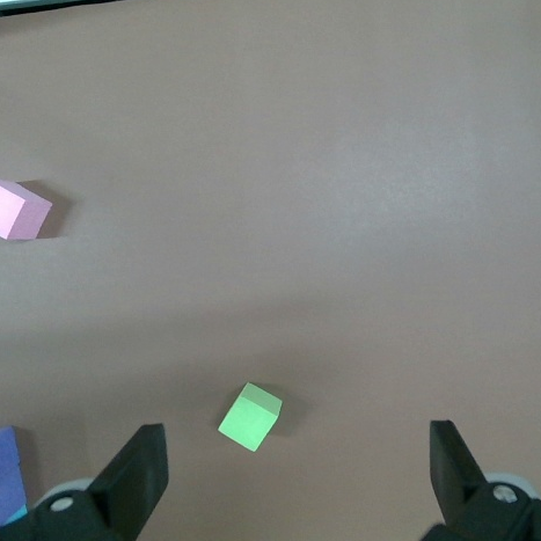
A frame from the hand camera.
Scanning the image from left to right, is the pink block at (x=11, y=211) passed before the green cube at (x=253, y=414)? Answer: yes
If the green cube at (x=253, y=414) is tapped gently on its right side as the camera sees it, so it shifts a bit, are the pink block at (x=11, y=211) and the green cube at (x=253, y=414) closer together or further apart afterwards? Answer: closer together
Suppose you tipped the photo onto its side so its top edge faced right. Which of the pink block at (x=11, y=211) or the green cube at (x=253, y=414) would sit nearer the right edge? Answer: the pink block
